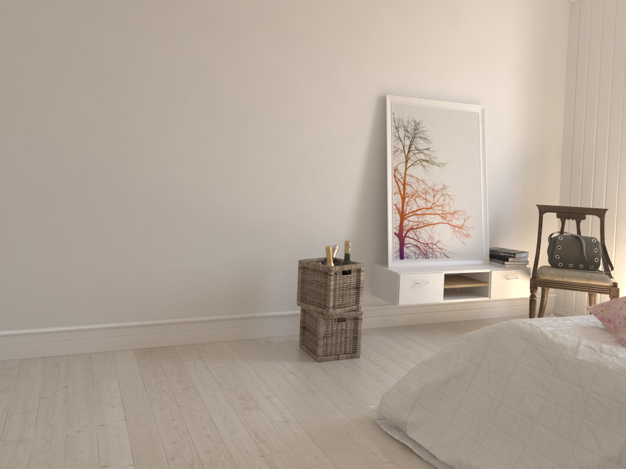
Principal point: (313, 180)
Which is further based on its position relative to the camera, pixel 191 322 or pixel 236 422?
pixel 191 322

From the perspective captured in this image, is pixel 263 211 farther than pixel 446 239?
No

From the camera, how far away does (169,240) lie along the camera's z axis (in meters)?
3.15

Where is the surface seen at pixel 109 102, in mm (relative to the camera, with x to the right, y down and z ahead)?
(-1131, -433, 2991)

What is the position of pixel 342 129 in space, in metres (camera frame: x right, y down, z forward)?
(0.20, -0.34, 3.58)

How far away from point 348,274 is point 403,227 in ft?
2.31

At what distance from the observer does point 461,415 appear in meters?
2.04

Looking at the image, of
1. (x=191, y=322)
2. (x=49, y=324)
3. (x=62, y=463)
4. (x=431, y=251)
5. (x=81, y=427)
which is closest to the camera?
(x=62, y=463)

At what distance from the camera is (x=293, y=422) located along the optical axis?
2.27 m

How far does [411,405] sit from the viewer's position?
2166 mm

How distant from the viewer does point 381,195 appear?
3.71 metres

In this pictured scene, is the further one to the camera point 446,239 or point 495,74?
point 495,74

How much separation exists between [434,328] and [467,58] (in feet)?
6.44

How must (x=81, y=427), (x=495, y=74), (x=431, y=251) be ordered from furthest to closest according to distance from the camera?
(x=495, y=74), (x=431, y=251), (x=81, y=427)

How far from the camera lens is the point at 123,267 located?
120 inches

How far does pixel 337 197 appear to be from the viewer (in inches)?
141

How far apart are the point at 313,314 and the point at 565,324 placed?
138 cm

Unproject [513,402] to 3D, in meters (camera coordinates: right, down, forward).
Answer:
(0.70, 0.78, 1.89)

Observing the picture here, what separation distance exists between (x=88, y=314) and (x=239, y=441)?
1338mm

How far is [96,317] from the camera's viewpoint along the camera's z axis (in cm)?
300

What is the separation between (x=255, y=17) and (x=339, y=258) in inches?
61.6

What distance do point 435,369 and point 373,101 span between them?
1.94m

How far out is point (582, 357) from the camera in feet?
5.79
